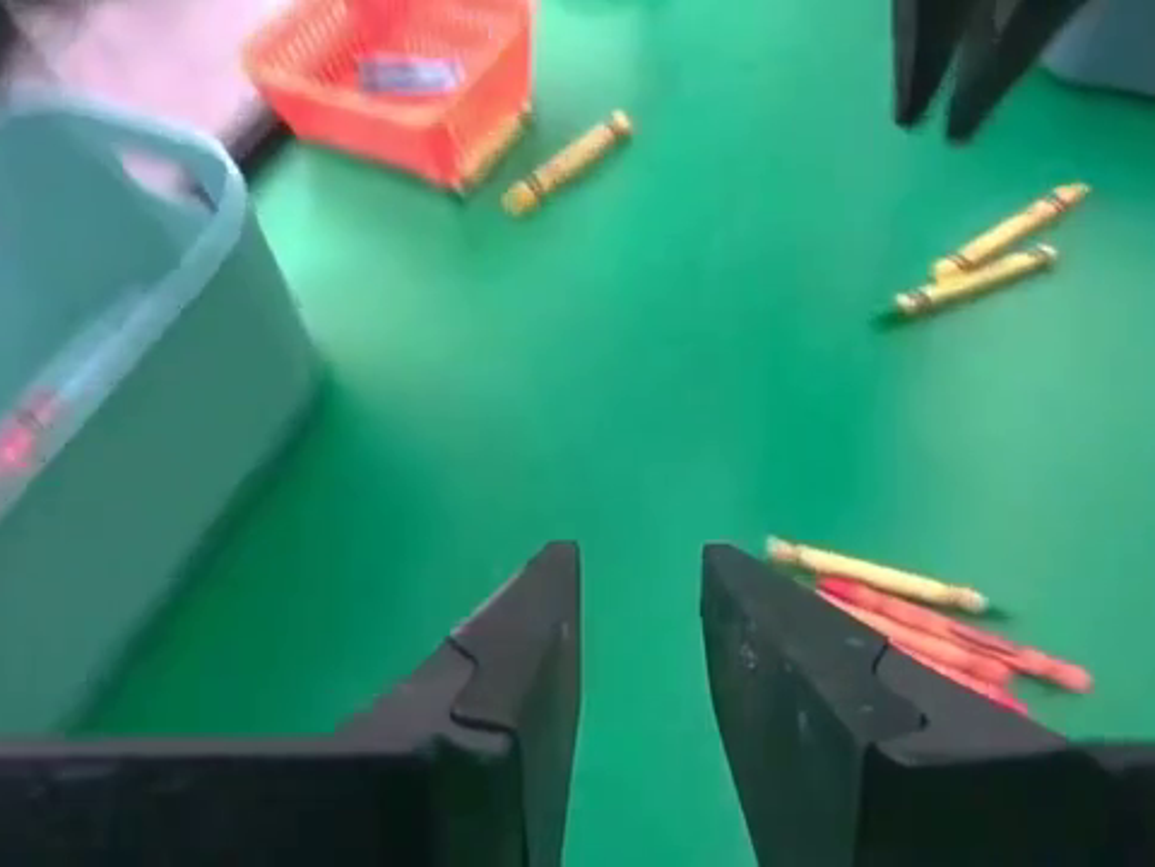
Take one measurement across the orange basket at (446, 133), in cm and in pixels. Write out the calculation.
Real size ≈ 15.6 cm
Edge pixels: (263, 95), (530, 95)
Apparent size = 530 − 263 = 267 px
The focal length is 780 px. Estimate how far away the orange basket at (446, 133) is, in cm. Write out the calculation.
Distance = focal length × real size ÷ apparent size = 780 × 15.6 ÷ 267 = 45.6 cm
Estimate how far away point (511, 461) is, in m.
0.358
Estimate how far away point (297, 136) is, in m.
0.489
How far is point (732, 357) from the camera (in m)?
0.367
